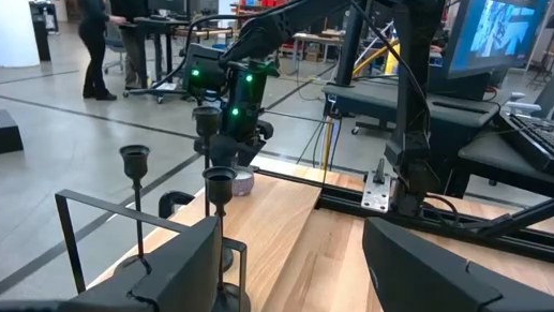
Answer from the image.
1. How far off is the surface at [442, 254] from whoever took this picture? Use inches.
3 in
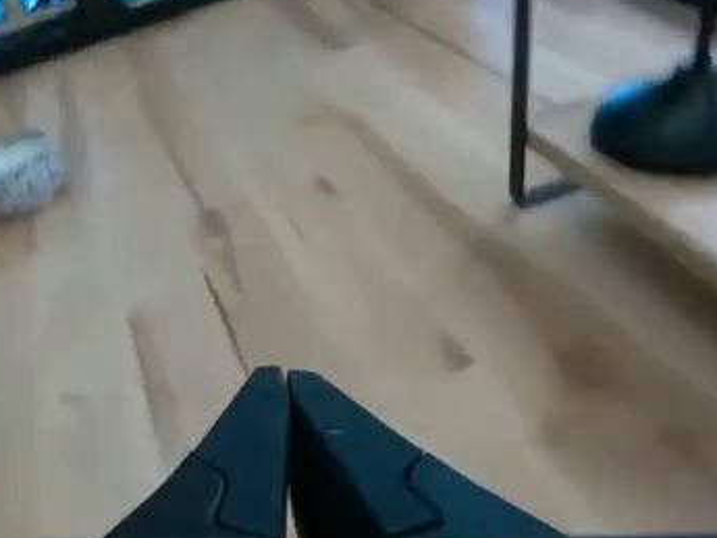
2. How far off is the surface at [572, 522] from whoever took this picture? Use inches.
9 in
